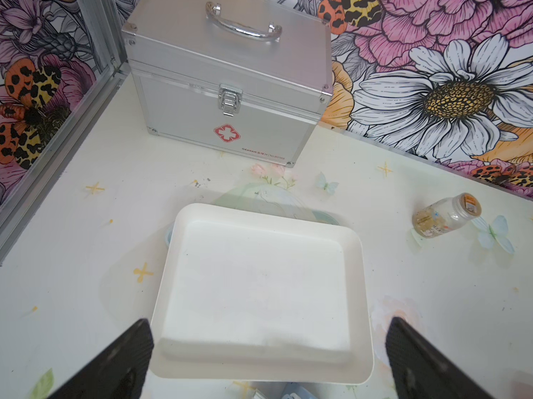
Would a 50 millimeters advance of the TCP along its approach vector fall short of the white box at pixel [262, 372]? Yes
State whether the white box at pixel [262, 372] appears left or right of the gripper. I'm going with left.
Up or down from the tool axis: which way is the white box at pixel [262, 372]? Move down.
